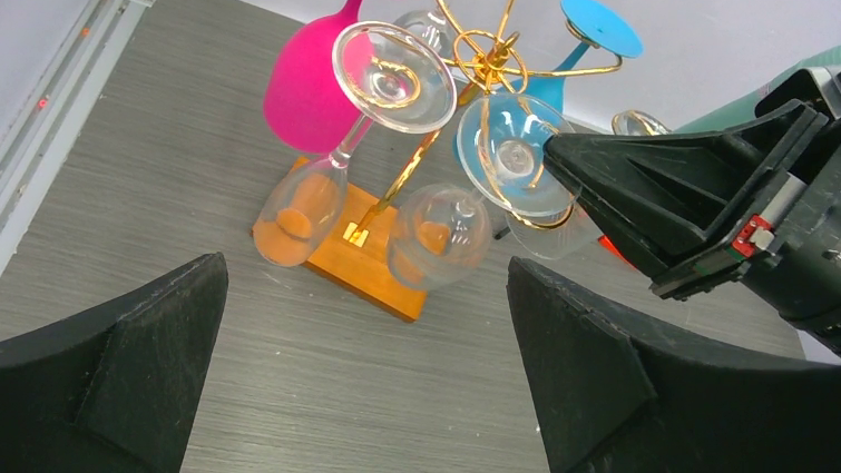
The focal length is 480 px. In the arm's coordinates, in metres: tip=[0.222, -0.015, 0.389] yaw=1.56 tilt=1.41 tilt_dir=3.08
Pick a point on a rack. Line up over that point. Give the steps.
Rack: pixel (481, 56)
Where the gripper would land: (239, 415)
Offset right in the picture ~ 0.100 m
Offset up in the picture ~ 0.189 m
Picture right, in the arm's axes = (cos(yaw), sin(yaw)) = (cos(1.56), sin(1.56)) = (0.011, 1.000)
Picture up, in the arm's axes = (-sin(yaw), cos(yaw)) = (-1.000, 0.011)
Move = offset right * picture right + offset up * picture up = 0.100 * (0.011, 1.000) + 0.189 * (-1.000, 0.011) = (-0.188, 0.102) m
New position = tip + move = (0.222, -0.015) + (-0.188, 0.102) = (0.034, 0.087) m
Distance to move = sqrt((-0.188)**2 + 0.102**2) = 0.214 m
Lined up already (within 0.02 m)? 0.214 >= 0.02, so no
